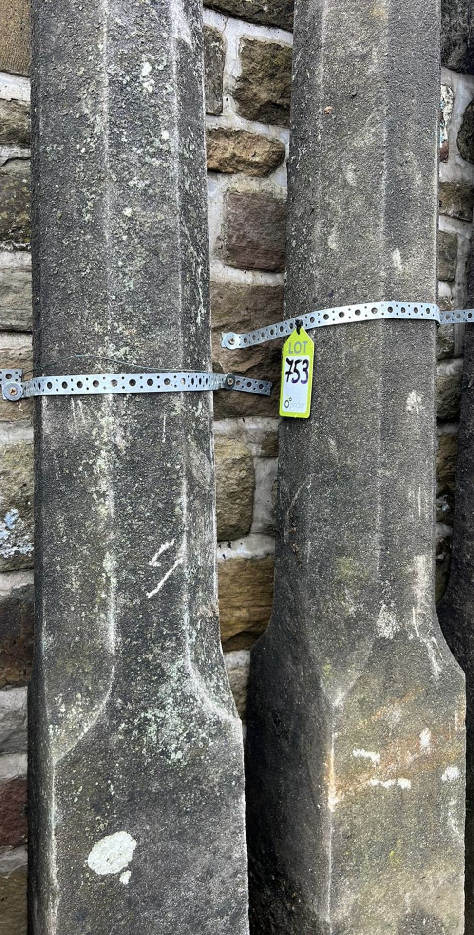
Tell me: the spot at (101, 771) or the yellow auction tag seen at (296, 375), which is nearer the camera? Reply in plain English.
The spot at (101, 771) is in front.
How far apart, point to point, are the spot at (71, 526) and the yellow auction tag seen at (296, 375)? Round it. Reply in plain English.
Somewhere around 0.32 metres.
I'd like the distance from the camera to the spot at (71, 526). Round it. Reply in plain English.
Depth: 1.06 metres.
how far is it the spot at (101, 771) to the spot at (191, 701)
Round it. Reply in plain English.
approx 0.10 metres
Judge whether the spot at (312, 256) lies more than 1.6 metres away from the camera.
No
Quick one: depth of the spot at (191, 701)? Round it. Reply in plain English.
1.06 metres, roughly.
